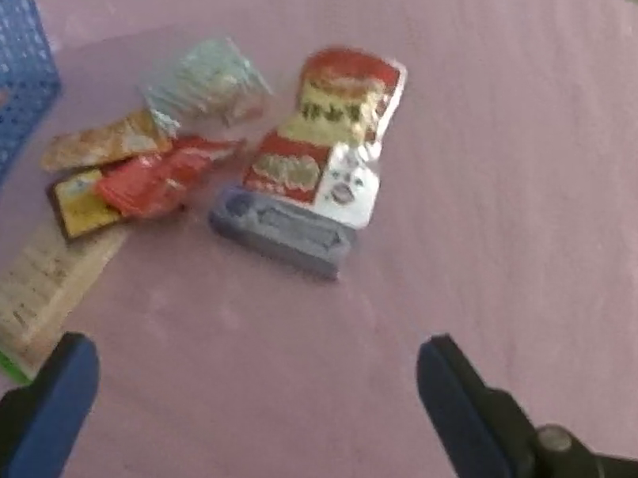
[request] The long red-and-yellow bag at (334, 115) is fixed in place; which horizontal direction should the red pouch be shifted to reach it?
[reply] right
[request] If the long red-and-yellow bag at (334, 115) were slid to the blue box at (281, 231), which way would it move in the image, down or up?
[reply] down
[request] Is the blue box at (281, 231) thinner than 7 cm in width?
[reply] yes
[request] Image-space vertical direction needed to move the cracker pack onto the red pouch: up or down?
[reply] up
